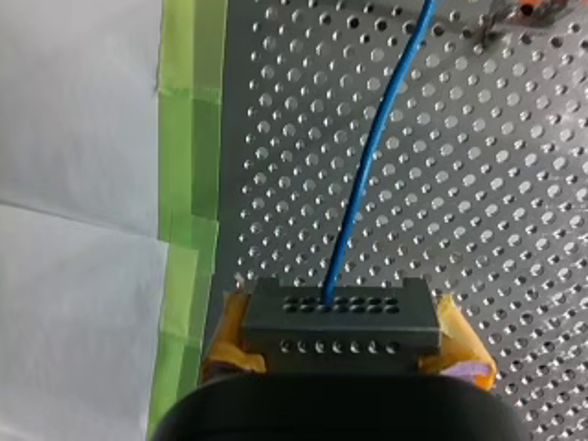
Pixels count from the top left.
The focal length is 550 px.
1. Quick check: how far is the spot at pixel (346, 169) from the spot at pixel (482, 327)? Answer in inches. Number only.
6.5
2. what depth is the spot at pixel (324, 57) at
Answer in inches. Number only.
16.1
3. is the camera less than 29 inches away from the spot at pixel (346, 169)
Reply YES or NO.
YES.
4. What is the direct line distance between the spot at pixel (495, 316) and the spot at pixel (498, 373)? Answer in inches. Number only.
2.0
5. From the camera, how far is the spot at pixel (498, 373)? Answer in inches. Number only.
17.1
